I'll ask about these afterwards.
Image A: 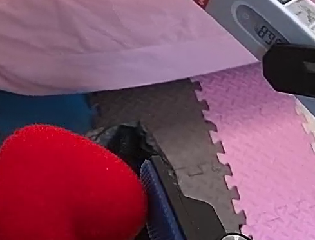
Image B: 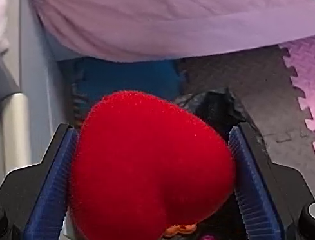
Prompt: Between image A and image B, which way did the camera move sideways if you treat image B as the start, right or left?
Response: right

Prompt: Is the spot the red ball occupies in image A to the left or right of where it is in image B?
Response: left

